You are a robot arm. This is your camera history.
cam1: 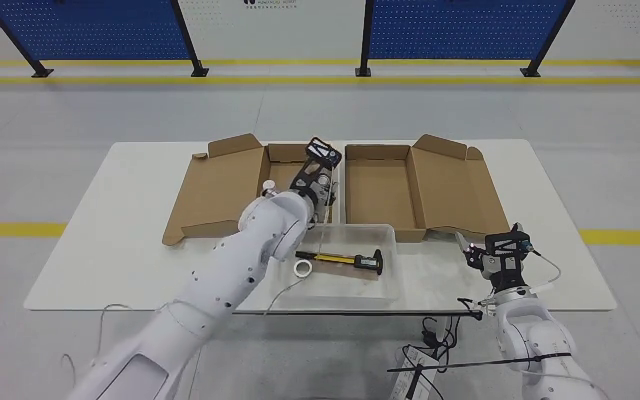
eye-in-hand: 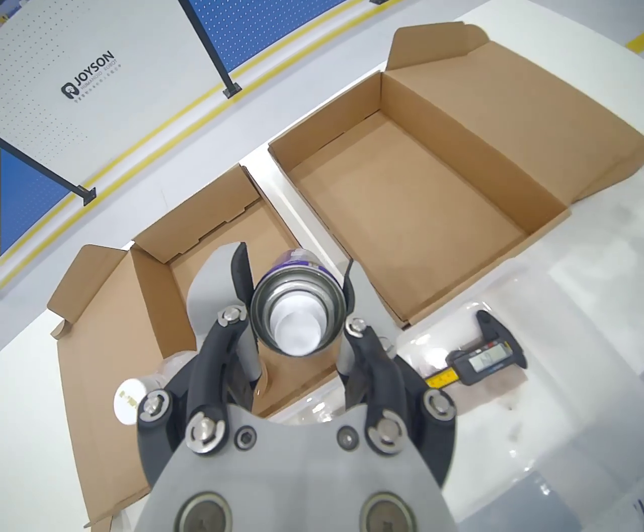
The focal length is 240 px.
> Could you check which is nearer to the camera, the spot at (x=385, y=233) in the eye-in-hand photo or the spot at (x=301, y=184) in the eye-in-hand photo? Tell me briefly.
Should be the spot at (x=385, y=233) in the eye-in-hand photo.
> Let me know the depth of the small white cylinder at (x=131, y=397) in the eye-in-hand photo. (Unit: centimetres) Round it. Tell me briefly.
15 cm or so.
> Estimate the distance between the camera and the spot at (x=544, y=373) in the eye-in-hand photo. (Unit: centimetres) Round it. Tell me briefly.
That's 24 cm.
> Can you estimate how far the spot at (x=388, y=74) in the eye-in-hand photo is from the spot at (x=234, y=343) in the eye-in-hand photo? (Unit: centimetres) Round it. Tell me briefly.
Estimated: 44 cm.
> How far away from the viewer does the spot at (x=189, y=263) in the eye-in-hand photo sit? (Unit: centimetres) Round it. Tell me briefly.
41 cm or so.
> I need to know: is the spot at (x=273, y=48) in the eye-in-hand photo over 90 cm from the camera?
Yes.
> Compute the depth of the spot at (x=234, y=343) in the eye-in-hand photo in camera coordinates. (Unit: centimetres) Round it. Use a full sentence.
The spot at (x=234, y=343) in the eye-in-hand photo sits about 9 cm away.
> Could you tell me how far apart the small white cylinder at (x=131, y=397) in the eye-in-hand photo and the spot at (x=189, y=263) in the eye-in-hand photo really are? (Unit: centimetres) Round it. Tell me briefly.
The distance is about 28 cm.
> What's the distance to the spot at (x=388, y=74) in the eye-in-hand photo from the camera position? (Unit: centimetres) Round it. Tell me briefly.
35 cm, roughly.
